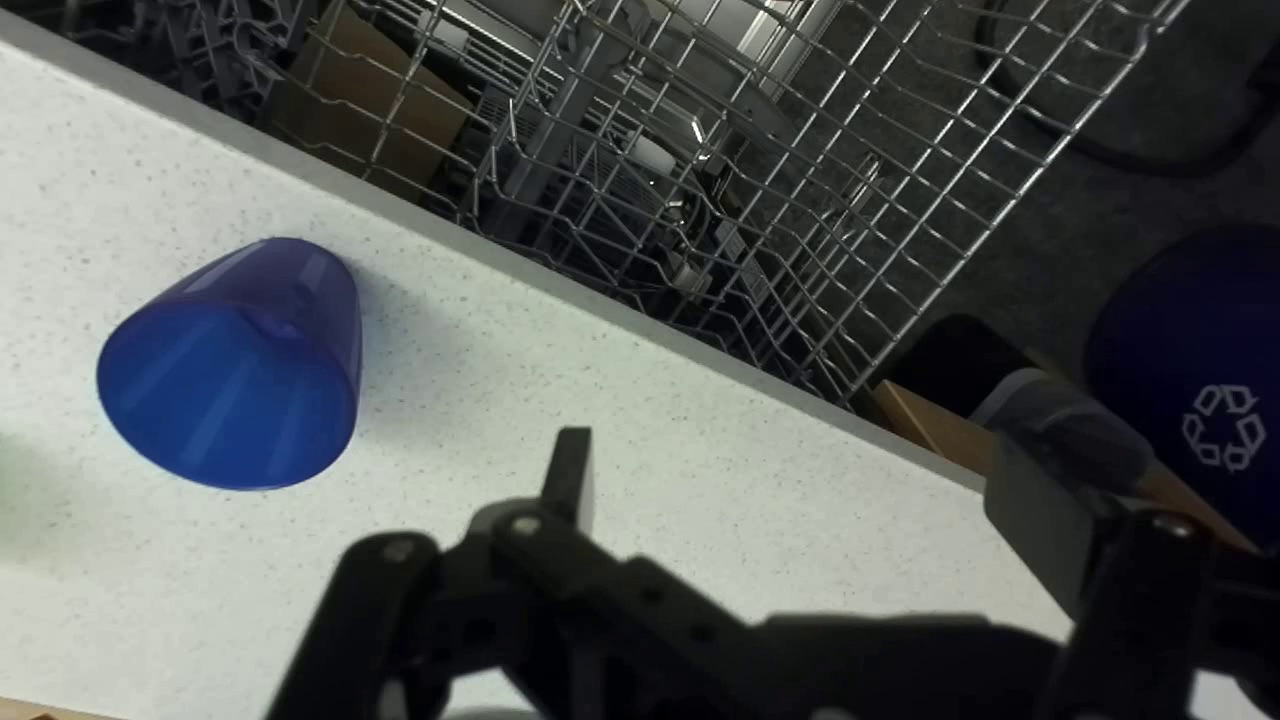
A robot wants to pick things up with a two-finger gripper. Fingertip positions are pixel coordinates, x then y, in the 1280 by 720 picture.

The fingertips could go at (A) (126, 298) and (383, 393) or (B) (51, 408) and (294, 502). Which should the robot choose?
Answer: A

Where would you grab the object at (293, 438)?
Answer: [[130, 286], [378, 401]]

